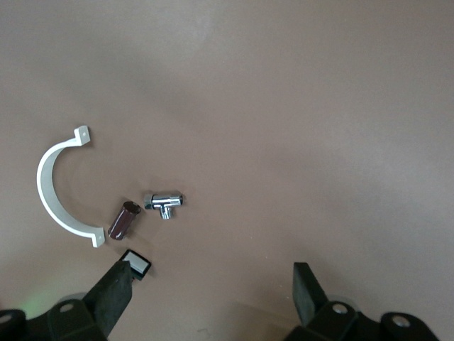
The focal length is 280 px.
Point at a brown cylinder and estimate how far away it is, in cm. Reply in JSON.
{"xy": [123, 219], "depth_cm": 43.5}
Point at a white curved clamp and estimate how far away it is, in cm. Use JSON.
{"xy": [53, 192], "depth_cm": 46.4}
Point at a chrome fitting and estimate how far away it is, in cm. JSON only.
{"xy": [162, 202], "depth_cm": 42.6}
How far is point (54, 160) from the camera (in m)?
0.45
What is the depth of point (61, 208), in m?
0.47
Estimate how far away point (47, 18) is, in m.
0.39
